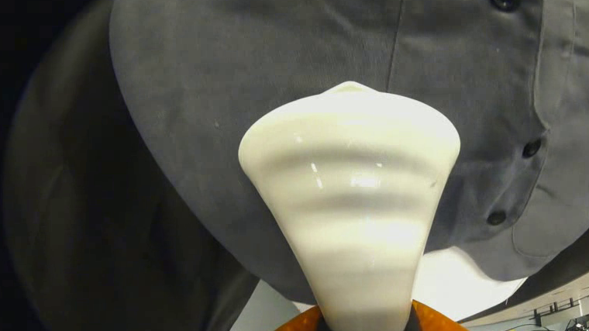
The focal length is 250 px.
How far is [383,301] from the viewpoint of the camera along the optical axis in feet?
0.320

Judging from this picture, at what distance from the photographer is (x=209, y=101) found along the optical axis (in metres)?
0.134

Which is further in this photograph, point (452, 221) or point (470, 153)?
point (452, 221)

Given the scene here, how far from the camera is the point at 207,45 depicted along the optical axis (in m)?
0.114

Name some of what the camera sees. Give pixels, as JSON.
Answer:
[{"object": "steamer", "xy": [349, 178]}]

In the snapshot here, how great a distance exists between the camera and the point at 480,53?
0.289 ft

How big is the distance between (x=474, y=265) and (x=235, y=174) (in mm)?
258

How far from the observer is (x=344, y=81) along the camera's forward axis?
11.7 cm

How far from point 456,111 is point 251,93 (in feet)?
0.349

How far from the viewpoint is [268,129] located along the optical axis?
4.92 inches

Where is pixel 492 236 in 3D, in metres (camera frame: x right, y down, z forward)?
(0.167, 0.067, 0.160)

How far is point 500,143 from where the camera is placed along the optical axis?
0.358 feet

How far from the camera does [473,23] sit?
3.19 inches

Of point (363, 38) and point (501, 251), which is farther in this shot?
point (501, 251)

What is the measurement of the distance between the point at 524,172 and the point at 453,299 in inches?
9.76

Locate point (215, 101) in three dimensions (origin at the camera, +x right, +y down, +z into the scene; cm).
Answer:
(-4.6, -4.2, 13.4)

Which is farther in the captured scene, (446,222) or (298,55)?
(446,222)

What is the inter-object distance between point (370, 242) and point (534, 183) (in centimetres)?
13.6
